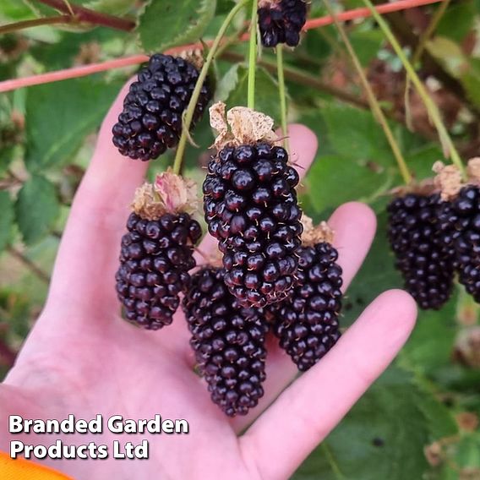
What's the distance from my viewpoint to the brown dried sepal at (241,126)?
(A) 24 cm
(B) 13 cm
A
